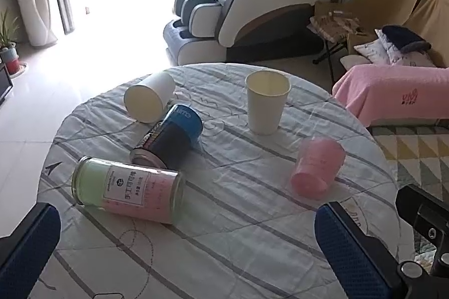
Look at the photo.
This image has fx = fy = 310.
(1) Reading this photo right to left, which comes first, the blue-black cup near (167,137) or the pink plastic cup near (316,167)?
Solution: the pink plastic cup
(2) Which half of a non-mirrored copy of this photo contains the pink plastic cup near (316,167), right or left?
Solution: right
(3) If the green-pink cup near (130,189) were pushed toward the right edge of the photo, would it get horizontally farther from the white paper cup near (266,102)?
Solution: no
(4) In pixel coordinates, is x of the white paper cup near (266,102) minus x of the blue-black cup near (167,137) positive or negative?
Solution: positive
